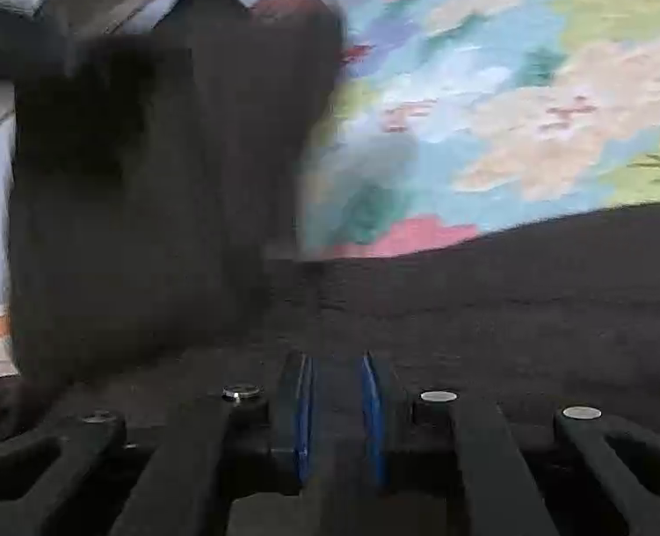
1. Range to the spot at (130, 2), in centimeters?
98.3 centimeters.
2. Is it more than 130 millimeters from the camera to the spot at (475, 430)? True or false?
False.
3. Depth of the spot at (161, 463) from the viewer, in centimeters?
7.6 centimeters.
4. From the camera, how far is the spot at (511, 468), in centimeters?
7.5 centimeters.
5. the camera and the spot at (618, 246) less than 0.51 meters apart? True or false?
True.
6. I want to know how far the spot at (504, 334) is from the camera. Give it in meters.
0.228 meters.
